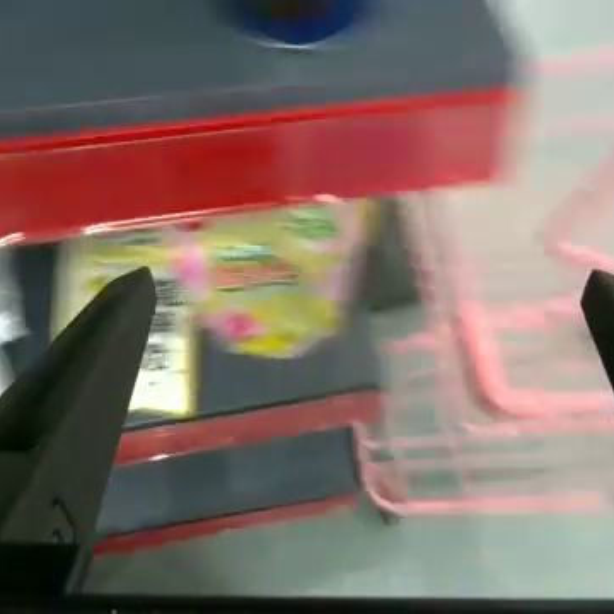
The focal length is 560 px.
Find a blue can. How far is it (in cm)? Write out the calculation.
Pixel: (297, 31)
Edge pixels: (239, 23), (353, 23)
Size in the image = 353 − 239 = 114 px
Real size ≈ 4.4 cm
Depth = focal length × real size / size in the image = 560 × 4.4 / 114 = 21.6 cm
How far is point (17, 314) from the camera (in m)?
0.612
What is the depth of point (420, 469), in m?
1.055
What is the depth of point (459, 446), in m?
1.089
